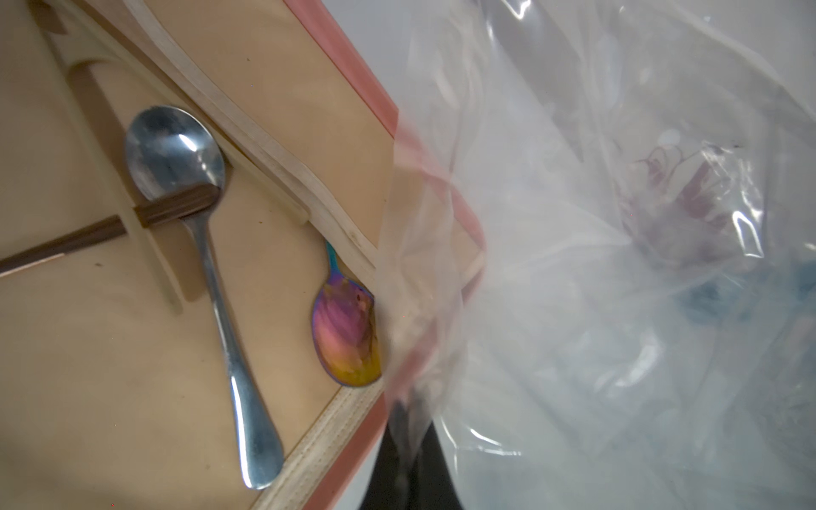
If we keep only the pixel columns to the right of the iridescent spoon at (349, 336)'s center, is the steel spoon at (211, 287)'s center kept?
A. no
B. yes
A
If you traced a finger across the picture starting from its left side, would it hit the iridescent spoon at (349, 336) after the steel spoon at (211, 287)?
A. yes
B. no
A
